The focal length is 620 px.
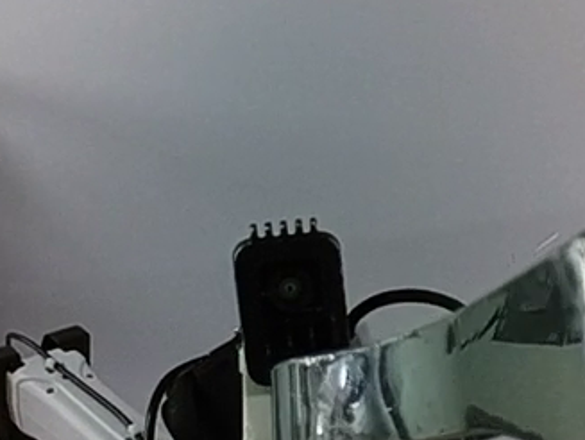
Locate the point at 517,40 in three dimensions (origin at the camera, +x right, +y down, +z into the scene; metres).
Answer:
(0.216, -0.176, 0.553)

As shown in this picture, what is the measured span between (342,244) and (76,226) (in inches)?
11.18

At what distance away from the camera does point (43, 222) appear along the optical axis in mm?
642

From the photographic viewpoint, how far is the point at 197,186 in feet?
2.01

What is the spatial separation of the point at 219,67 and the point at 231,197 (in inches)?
5.13

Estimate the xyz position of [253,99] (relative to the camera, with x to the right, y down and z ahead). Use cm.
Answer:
(-4.0, -11.8, 59.7)

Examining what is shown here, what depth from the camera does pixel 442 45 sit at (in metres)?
0.56

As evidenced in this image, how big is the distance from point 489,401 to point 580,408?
0.01 m

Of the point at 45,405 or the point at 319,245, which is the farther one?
the point at 45,405

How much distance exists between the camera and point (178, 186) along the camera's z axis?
615 mm

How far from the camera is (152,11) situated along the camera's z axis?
60.7 centimetres

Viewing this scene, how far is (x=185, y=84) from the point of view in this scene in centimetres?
60.7

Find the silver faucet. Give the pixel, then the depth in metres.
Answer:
[433,401], 0.069 metres

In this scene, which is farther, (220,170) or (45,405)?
(220,170)

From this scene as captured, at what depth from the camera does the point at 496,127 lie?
0.56 metres

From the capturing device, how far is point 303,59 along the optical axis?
1.927 feet

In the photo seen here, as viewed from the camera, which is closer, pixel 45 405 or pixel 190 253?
pixel 45 405

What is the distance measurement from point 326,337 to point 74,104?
516mm
